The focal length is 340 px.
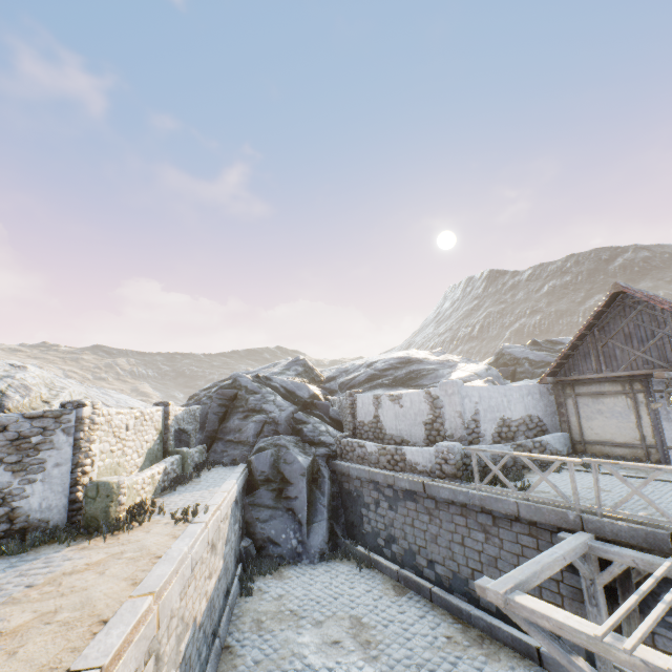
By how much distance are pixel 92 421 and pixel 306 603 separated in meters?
8.29

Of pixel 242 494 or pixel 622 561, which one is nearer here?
pixel 622 561

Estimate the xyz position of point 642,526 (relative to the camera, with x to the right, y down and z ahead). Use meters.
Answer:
(5.96, 3.71, 6.55)

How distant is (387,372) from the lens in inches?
1082

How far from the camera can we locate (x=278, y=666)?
26.1ft

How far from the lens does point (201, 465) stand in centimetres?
1545

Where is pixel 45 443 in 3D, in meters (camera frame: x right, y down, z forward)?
(-7.10, 2.63, 8.22)

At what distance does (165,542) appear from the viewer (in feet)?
23.9

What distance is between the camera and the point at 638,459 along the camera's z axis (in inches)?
440

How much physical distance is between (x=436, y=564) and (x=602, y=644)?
23.0 ft

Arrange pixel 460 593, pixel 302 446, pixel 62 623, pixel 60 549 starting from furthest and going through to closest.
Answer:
pixel 302 446
pixel 460 593
pixel 60 549
pixel 62 623

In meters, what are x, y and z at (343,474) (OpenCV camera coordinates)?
(0.36, 6.24, 15.20)

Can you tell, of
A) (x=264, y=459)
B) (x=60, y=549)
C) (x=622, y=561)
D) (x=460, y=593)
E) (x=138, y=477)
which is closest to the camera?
(x=622, y=561)

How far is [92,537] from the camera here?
25.3ft

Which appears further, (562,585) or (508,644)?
(508,644)

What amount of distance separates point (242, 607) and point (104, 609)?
7027mm

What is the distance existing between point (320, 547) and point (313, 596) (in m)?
2.50

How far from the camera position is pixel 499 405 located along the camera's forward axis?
1256 centimetres

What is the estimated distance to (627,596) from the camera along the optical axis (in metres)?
6.53

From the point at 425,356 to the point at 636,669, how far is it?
27439mm

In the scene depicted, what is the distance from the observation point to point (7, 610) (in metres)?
5.04

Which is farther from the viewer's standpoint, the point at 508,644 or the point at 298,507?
the point at 298,507

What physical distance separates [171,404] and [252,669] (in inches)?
394
